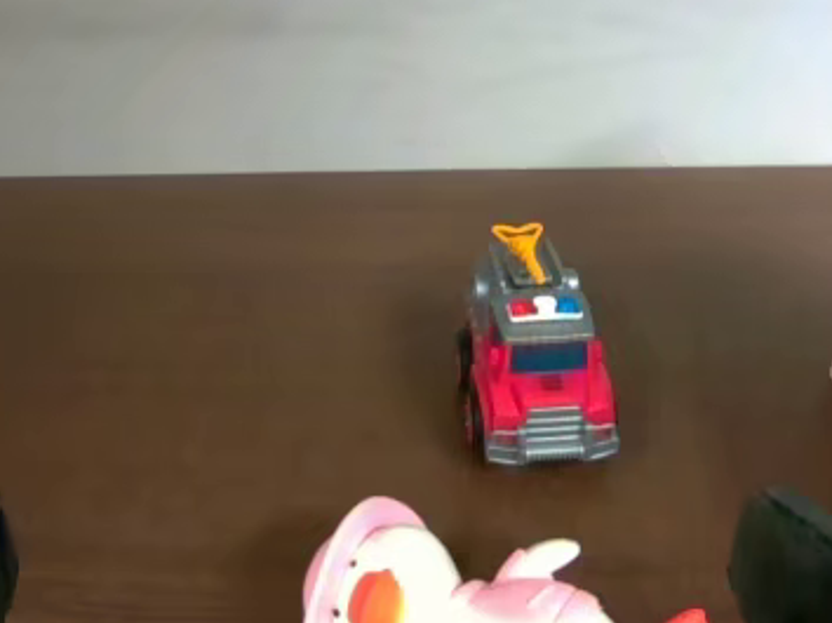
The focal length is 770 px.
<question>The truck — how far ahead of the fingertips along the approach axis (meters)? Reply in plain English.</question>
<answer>The truck lies ahead of the gripper tips, along the gripper axis, by 0.200 m.</answer>
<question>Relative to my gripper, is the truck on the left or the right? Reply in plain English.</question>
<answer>In this image, the truck sits on the gripper's right.</answer>
